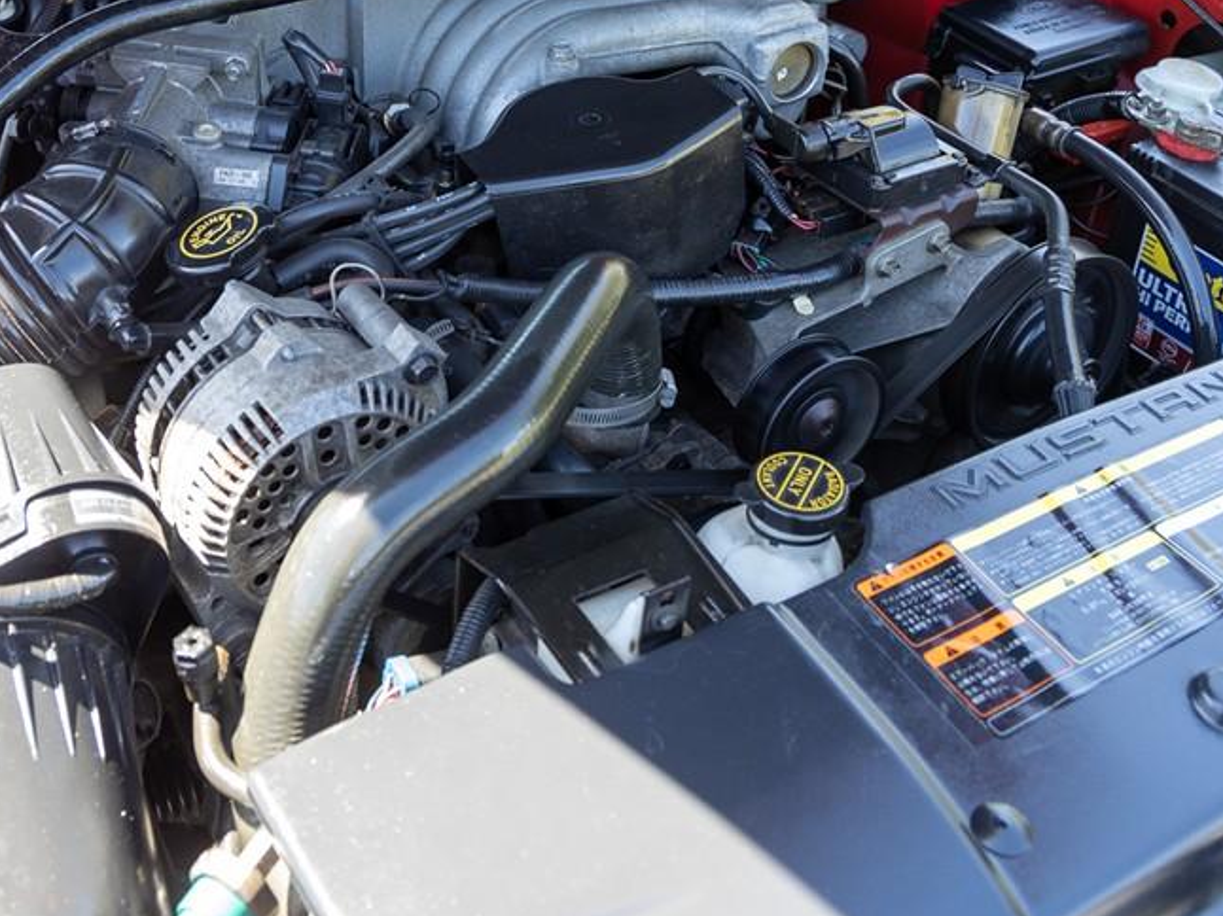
How much distance separates the camera from the black rubber radiator hose located at (425, 498)? Measure in inches.

about 32.8in

Estimate the camera's range to the black plastic engine cover located at (616, 173). Measure in inches.

about 42.5in

